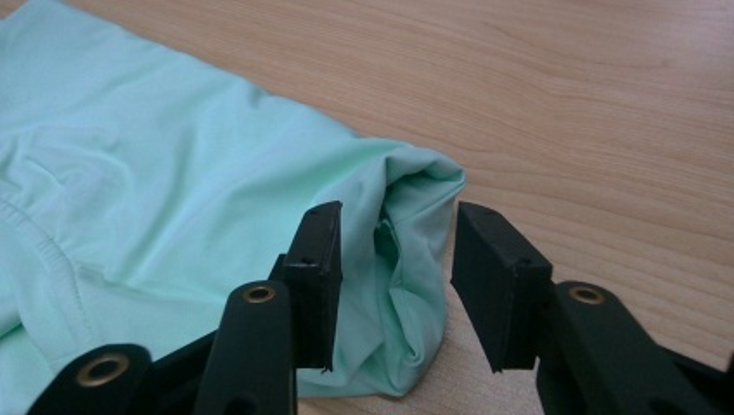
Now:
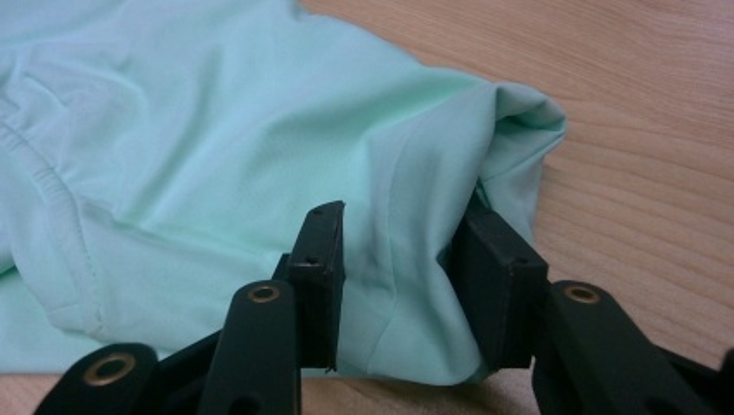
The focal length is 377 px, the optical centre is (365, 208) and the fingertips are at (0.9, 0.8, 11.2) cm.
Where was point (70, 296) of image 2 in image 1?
[69, 347]
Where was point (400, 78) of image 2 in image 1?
[336, 148]
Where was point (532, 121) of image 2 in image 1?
[436, 175]
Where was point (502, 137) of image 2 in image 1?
[411, 189]
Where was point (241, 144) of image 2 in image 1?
[212, 207]
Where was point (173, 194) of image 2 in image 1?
[155, 254]
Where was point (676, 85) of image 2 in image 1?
[563, 135]
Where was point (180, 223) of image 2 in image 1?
[161, 279]
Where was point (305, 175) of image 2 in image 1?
[267, 230]
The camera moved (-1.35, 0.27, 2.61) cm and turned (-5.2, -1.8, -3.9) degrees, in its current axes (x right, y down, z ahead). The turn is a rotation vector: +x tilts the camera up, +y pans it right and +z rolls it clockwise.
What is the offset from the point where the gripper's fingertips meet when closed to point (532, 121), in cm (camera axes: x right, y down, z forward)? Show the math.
Same point in image 1: (436, 175)
Lens distortion: small
Corrected for the turn = (436, 175) rotated by (5.2, 1.8, 3.9) degrees = (453, 145)
Parallax in x = 453 − 532 = -79 px
Pixels from centre = 453 − 365 = 88 px
Depth = (focal length × move right − pixels from centre × move ahead) / parallax = (377 × (-1.35) − 88 × 2.61) / (-79) = (-508.95 − 229.68) / (-79) = -738.63 / (-79) = 9.3 cm
Right of the camera = (x − centre x) × depth / focal length = (532 − 365) × 9.3 / 377 = 4.1 cm
Down from the camera = (y − centre y) × depth / focal length = (121 − 208) × 9.3 / 377 = -2.1 cm
From the fingertips = (right, down, depth) − fingertips = (4.1, -2.1, 9.3) − (0.9, 0.8, 11.2) = (3.2, -2.9, -1.9) cm
Would the fingertips close on that exact spot? no
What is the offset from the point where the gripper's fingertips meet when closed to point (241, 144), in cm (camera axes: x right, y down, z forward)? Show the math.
Same point in image 1: (212, 207)
Lens distortion: small
Corrected for the turn = (212, 207) rotated by (5.2, 1.8, 3.9) degrees = (226, 163)
Parallax in y = 163 − 144 = 19 px
Pixels from centre = 163 − 208 = -45 px
Depth = (focal length × move down − pixels from centre × move ahead) / parallax = (377 × 0.27 − (-45) × 2.61) / 19 = (101.79 − (-117.45)) / 19 = 219.24 / 19 = 11.5 cm
Right of the camera = (x − centre x) × depth / focal length = (241 − 365) × 11.5 / 377 = -3.8 cm
Down from the camera = (y − centre y) × depth / focal length = (144 − 208) × 11.5 / 377 = -2.0 cm
From the fingertips = (right, down, depth) − fingertips = (-3.8, -2.0, 11.5) − (0.9, 0.8, 11.2) = (-4.7, -2.8, 0.3) cm
Would the fingertips close on that exact spot? no
